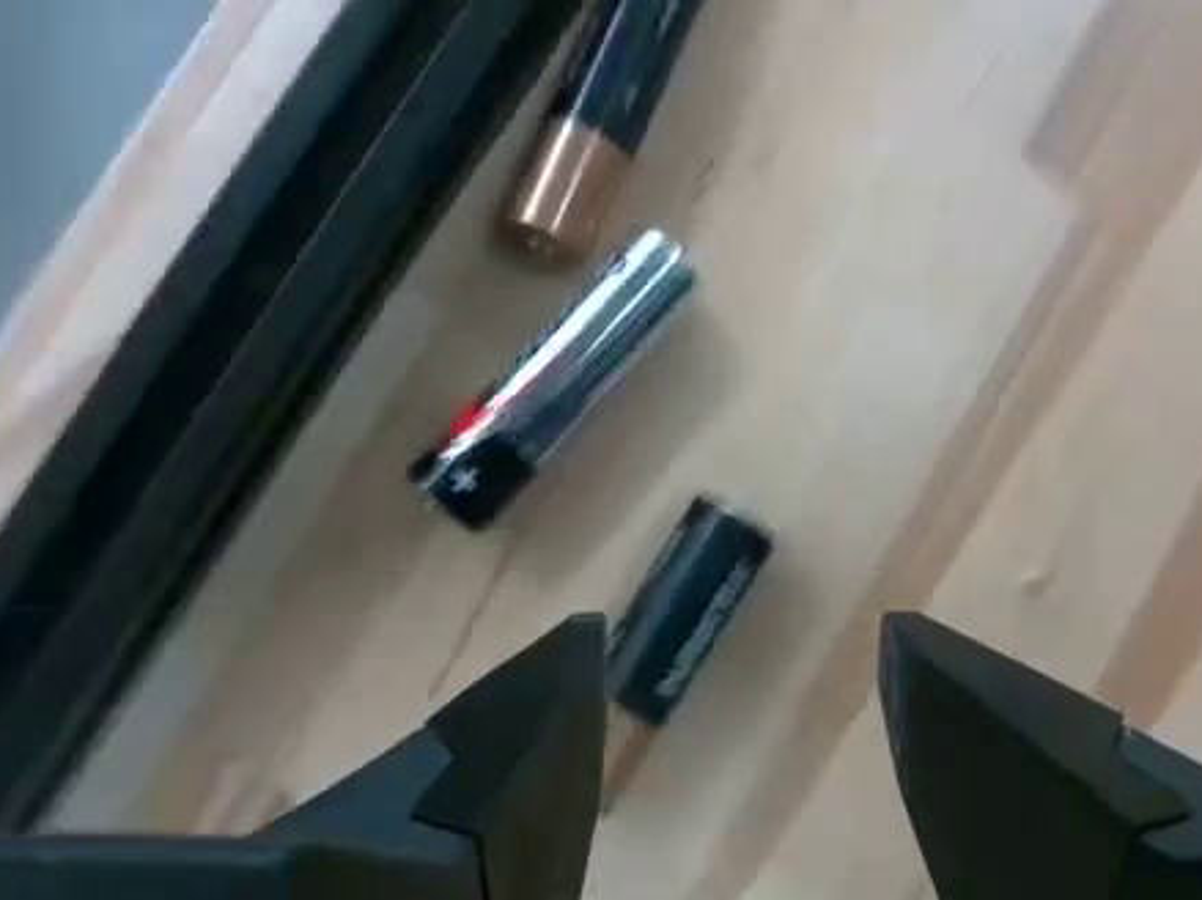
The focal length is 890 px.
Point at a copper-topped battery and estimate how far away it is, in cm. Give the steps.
Pixel: (569, 187)
Endpoints: (540, 254), (594, 128)
Span in pixels = √((594 − 540)² + (254 − 128)²) = 137 px
True span ≈ 1.9 cm
Depth = focal length × true span / span in pixels = 890 × 1.9 / 137 = 12.3 cm
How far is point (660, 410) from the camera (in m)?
0.133
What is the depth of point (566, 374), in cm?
12.0
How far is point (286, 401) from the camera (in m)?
0.121
